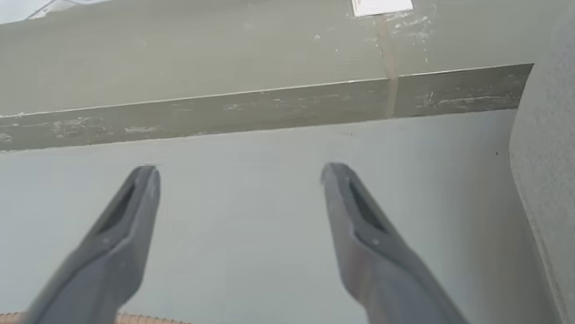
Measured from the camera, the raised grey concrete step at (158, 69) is 558 millimeters away.
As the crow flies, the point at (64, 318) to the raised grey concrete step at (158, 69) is 537 millimeters.
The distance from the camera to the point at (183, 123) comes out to 551 millimeters.
